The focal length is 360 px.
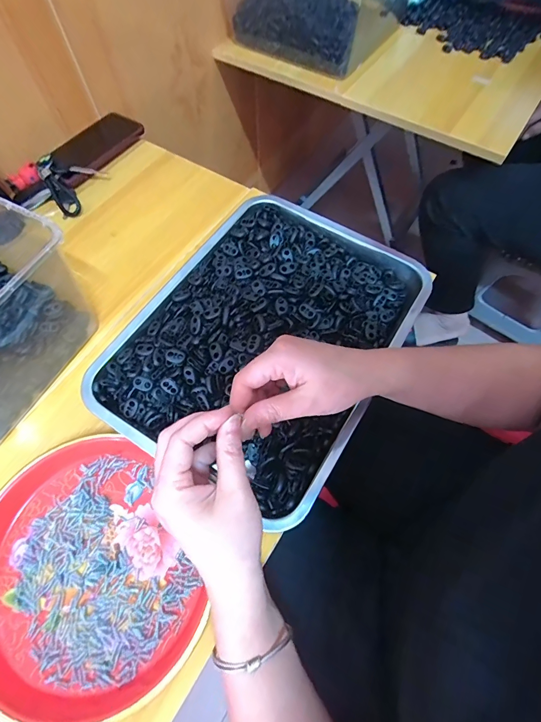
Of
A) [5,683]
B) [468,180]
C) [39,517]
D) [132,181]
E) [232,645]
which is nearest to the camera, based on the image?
[232,645]

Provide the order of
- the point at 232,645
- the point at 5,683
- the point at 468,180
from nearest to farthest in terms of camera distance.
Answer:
1. the point at 232,645
2. the point at 5,683
3. the point at 468,180

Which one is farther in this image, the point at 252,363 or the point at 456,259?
the point at 456,259

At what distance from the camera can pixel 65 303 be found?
1.446ft

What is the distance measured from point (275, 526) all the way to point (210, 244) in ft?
1.121

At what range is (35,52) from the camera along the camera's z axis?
54.6 cm

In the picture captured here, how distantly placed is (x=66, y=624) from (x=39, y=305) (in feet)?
1.111

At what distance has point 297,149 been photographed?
3.934 ft

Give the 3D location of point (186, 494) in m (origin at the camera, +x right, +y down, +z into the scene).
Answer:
(-0.053, 0.084, 0.225)

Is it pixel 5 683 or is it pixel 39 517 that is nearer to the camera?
pixel 5 683

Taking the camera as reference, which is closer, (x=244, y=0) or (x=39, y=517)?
(x=39, y=517)

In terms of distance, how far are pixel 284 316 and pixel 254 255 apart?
107 millimetres

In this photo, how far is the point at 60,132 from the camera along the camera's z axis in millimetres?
619

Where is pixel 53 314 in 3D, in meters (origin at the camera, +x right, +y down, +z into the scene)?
(-0.263, -0.057, 0.434)

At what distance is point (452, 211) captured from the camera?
786 millimetres

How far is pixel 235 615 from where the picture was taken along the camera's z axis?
8.83 inches

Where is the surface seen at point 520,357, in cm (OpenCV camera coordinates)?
(24.1, -0.3, 34.5)

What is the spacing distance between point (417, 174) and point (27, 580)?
169.0 centimetres

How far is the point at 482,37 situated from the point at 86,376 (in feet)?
7.596

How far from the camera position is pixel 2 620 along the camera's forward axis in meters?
0.319

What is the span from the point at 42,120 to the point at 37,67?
2.85 inches

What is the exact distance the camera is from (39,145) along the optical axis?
62.2 cm

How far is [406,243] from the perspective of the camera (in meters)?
1.240
